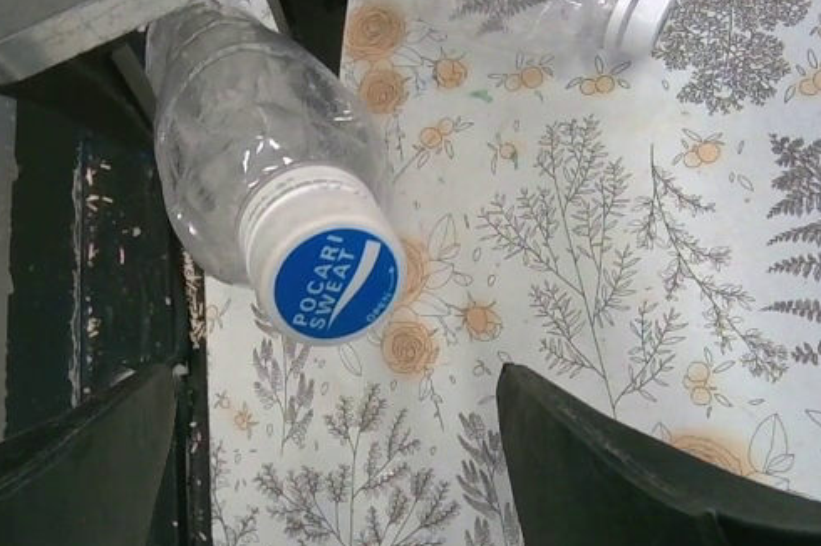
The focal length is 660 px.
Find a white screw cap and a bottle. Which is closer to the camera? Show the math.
White screw cap: at (319, 245), depth ≈ 11.9 cm
Bottle: at (270, 153), depth ≈ 14.4 cm
Depths: 11.9 < 14.4
Closer to the camera: white screw cap
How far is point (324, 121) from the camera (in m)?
0.155
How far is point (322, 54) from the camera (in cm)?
19.9
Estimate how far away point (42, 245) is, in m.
0.424
